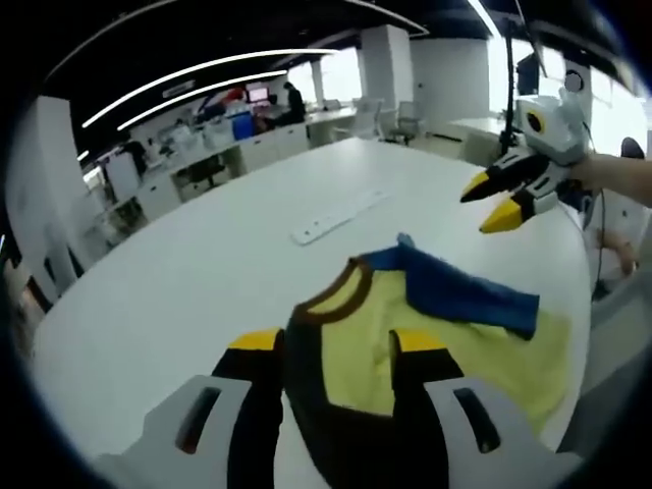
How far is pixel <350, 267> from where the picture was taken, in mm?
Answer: 352 millimeters
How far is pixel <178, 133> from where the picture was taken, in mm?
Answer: 3808 millimeters
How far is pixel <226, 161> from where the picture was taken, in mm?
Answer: 2455 millimeters
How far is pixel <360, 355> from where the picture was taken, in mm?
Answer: 228 millimeters
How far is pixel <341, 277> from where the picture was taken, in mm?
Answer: 339 millimeters
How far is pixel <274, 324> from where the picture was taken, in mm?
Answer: 284 millimeters
